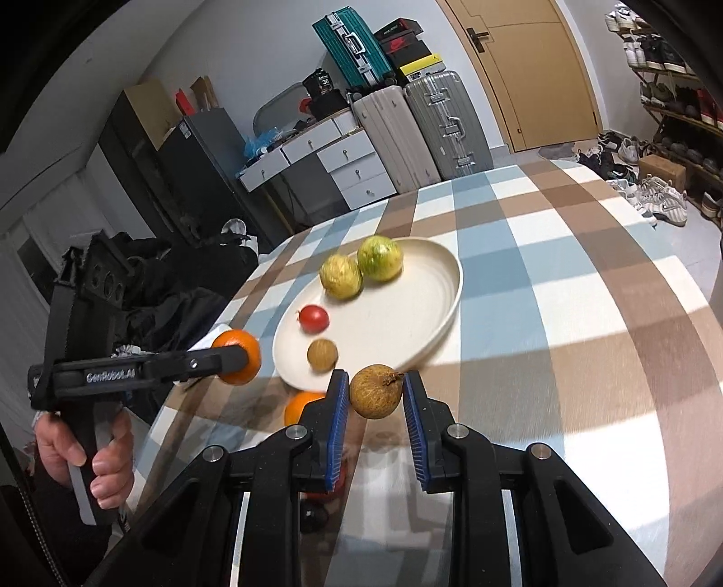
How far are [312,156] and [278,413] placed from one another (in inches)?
86.34

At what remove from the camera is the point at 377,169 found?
1.663m

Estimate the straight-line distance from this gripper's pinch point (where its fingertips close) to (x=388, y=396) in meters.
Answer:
0.013

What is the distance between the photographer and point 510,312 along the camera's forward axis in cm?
19.9

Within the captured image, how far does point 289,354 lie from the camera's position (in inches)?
10.60

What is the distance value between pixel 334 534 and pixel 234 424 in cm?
17.4

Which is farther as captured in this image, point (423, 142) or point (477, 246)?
point (423, 142)

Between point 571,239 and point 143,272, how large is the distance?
0.991 m

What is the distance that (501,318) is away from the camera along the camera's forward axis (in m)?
0.200

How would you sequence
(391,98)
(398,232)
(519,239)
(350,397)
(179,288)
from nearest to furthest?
(350,397) < (519,239) < (398,232) < (179,288) < (391,98)

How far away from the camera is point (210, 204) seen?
1.886m

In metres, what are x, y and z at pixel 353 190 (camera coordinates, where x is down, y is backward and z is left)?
(-0.854, -1.810, 0.150)

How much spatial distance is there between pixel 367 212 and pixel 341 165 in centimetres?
141.6

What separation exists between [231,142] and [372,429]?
2.471 m

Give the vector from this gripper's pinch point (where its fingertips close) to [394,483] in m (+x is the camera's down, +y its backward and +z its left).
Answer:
(0.067, -0.017, -0.011)

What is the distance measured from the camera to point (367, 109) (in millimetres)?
1347

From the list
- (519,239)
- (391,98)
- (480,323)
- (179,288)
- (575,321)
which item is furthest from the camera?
(391,98)

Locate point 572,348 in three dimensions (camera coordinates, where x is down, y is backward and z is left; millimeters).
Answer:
(24, -150, -132)

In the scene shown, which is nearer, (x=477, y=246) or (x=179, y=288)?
(x=477, y=246)

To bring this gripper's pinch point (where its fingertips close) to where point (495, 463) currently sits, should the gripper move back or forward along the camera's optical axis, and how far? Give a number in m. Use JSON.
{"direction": "back", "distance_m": 0.071}

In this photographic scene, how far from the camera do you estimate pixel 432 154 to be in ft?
5.173

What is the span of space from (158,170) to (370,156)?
6.497ft

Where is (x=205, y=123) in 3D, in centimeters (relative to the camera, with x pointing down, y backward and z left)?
(-150.5, -150.8, 134.5)

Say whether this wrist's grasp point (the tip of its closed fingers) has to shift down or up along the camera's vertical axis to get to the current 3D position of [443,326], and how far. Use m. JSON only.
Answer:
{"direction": "up", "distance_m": 0.027}

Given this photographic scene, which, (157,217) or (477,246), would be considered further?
(157,217)

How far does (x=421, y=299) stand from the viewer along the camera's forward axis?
255 mm

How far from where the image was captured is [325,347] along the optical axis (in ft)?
0.765
